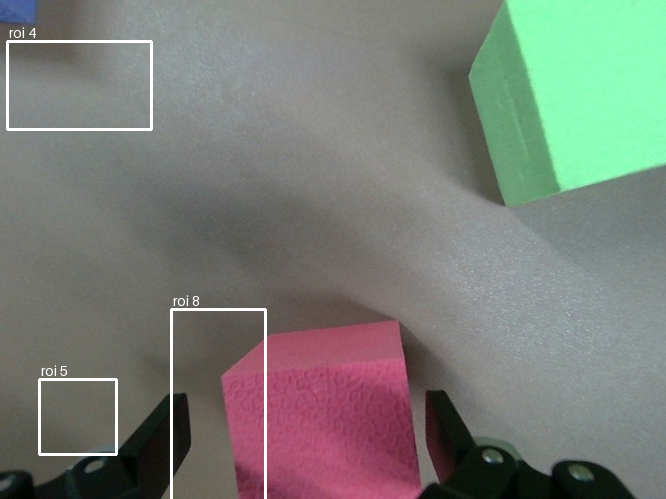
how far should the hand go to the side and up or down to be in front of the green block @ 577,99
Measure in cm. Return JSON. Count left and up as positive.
{"left_cm": -7.9, "up_cm": 10.8}
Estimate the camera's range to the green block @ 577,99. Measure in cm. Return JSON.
{"value_cm": 11.3}
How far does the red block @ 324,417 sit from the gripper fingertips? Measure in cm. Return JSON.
{"value_cm": 3.9}
